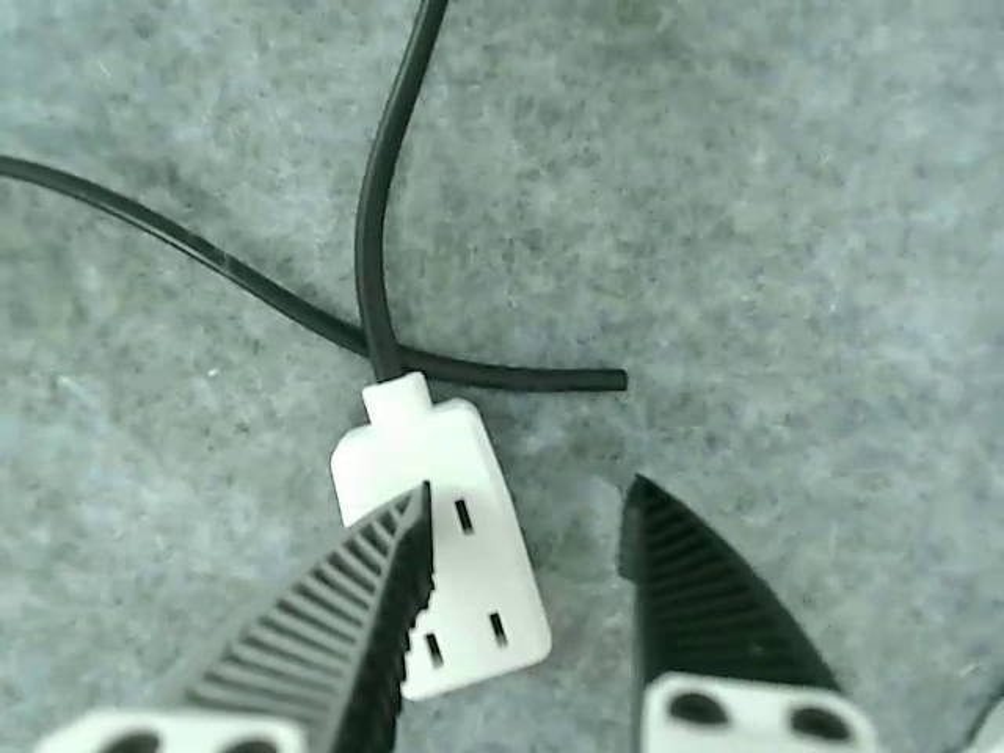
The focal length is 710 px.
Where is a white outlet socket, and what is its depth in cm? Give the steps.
Pixel: (446, 549)
Edges: (385, 383), (483, 679)
Span in the image = sqrt((483 - 385)^2 + (679 - 383)^2) = 312 px
Physical span: about 5.5 cm
Distance = focal length * physical span / span in the image = 710 * 5.5 / 312 = 12.5 cm
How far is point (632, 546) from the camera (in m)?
0.109
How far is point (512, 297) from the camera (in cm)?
13.8
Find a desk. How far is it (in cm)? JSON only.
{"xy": [814, 189], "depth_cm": 14.1}
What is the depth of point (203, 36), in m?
0.125
